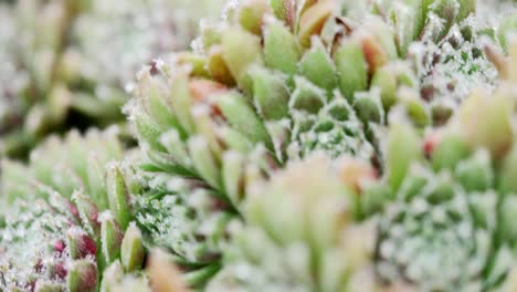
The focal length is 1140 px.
estimated depth of the sempervivum rosette located at (x=186, y=225):
171 mm
